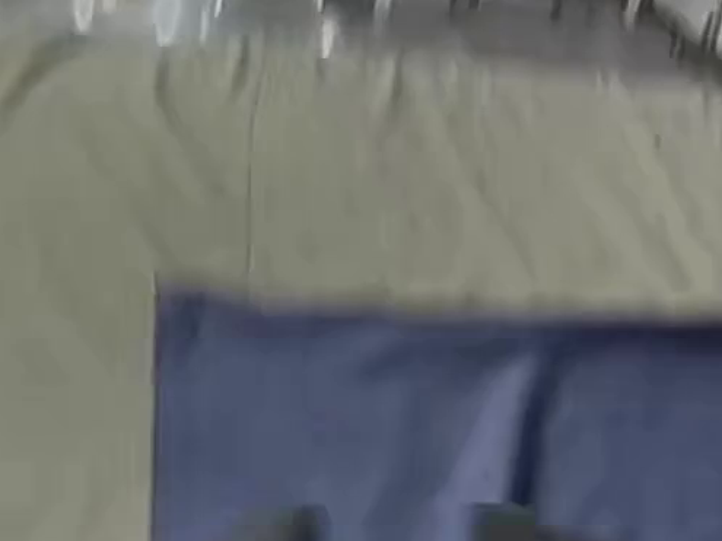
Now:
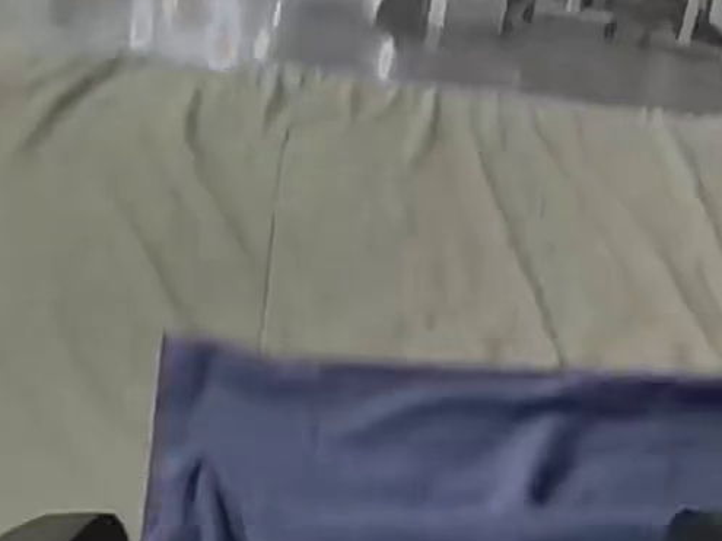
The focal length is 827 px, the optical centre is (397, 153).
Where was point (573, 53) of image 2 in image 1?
[519, 33]
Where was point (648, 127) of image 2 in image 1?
[604, 93]
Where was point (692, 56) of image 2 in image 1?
[635, 38]
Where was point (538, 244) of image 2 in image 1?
[506, 201]
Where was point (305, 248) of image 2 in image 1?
[282, 205]
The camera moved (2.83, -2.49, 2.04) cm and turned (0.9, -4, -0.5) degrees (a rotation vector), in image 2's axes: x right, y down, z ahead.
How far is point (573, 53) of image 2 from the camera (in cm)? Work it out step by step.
Same point in image 1: (519, 33)
Lens distortion: small
With the camera's turn undone = (519, 33) rotated by (-0.9, 4, 0.5) degrees = (579, 46)
Parallax in y = 46 - 53 = -7 px, too small to triangulate
Depth by eye ~ 359.3 cm
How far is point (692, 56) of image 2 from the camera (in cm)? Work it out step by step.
Same point in image 1: (635, 38)
Lens distortion: too large to triangulate
Depth by eye ~ 388.4 cm
